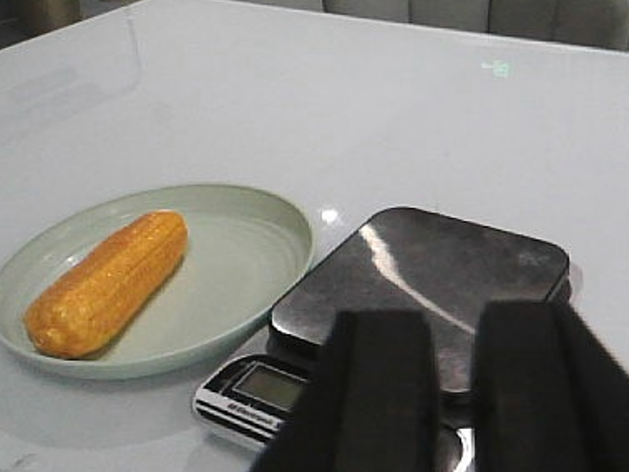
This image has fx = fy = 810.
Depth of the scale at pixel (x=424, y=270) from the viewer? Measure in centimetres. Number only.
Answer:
47.8
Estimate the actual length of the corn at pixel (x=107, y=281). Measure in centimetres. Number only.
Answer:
12.2
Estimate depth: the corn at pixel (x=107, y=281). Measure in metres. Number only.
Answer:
0.477
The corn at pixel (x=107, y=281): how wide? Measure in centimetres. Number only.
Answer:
4.6
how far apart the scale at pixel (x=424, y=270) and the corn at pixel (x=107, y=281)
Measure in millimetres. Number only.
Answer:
184
